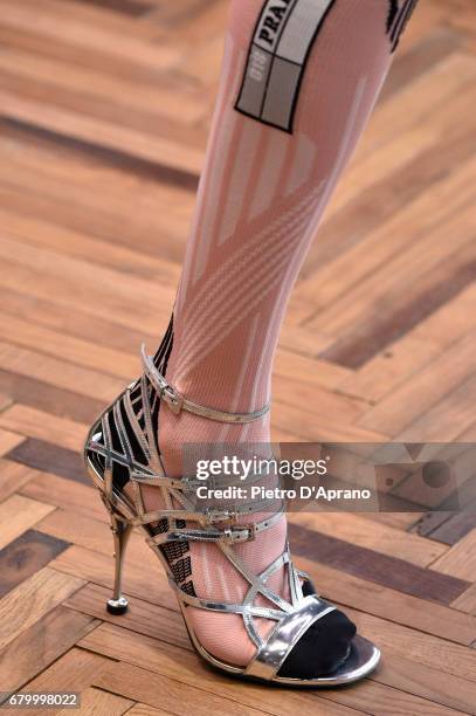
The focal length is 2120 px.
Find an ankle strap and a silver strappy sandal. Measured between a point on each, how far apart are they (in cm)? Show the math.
Ankle strap: pixel (190, 405), depth ~ 131.4 cm
Silver strappy sandal: pixel (201, 525), depth ~ 133.4 cm
Offset in the image plane ~ 7.7 cm
Depth offset = 133.4 - 131.4 = 2.0 cm
Distance = sqrt(offset in the image plane**2 + depth offset**2) = sqrt(7.7**2 + 2.0**2) = 8.0 cm
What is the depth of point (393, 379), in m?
1.71
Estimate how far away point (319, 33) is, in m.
1.20
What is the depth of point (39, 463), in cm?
155.5
